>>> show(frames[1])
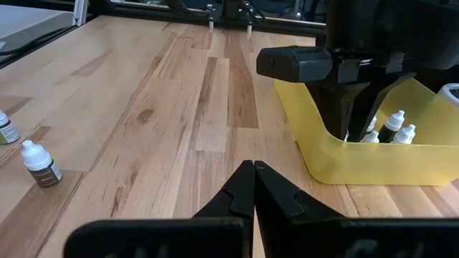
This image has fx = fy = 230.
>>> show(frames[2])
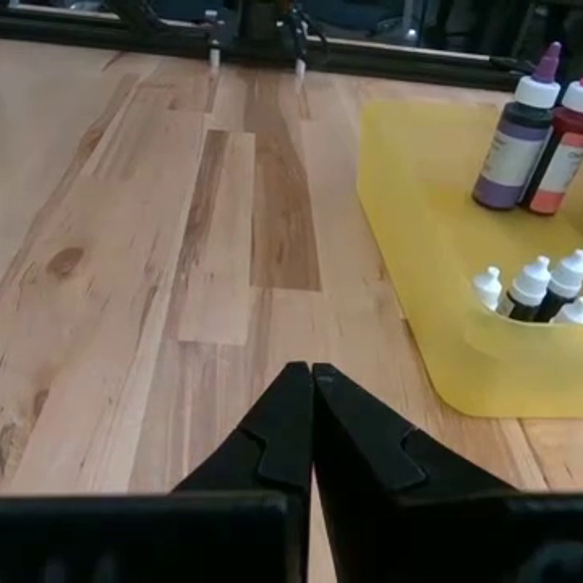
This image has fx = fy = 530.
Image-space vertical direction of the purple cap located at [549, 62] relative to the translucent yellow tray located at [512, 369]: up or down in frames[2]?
up

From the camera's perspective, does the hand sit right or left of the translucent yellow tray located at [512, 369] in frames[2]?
left

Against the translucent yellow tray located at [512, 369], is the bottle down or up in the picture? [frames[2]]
up

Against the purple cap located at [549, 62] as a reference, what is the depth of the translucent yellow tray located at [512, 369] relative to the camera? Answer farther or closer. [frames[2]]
closer

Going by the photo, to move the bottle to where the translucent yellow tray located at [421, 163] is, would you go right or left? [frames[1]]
right

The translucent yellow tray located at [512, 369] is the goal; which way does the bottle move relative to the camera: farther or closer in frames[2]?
closer

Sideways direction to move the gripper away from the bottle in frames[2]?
left

